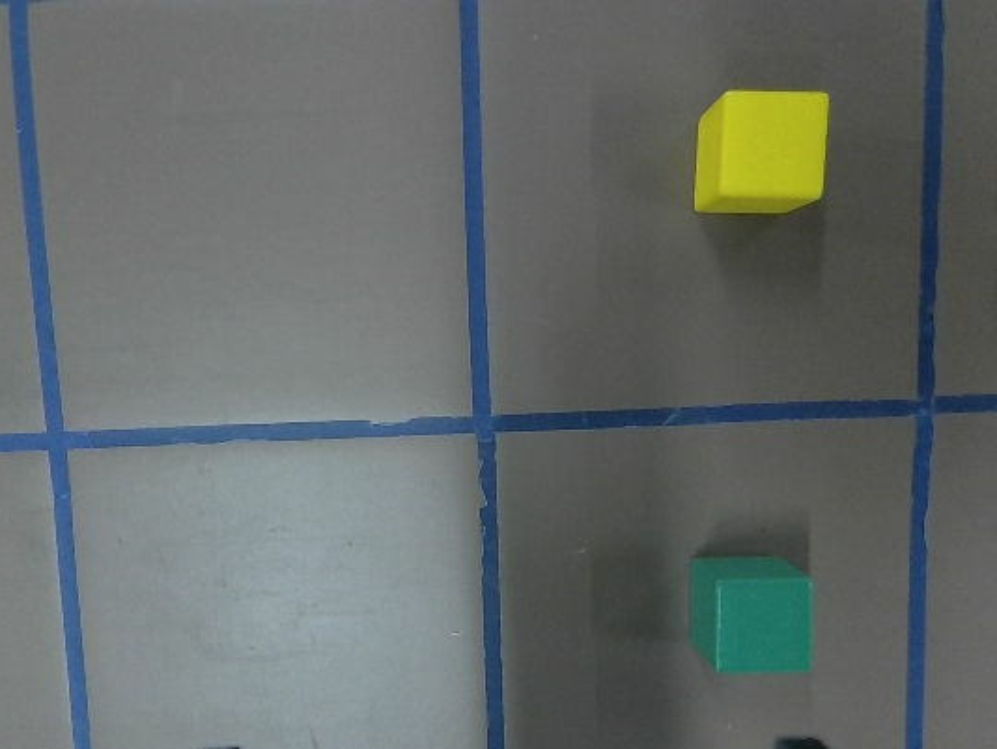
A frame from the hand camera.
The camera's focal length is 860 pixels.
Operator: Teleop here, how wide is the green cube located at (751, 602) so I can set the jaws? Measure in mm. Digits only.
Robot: 64
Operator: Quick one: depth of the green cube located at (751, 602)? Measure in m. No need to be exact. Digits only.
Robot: 0.44
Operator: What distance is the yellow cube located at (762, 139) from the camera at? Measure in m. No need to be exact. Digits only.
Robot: 0.41
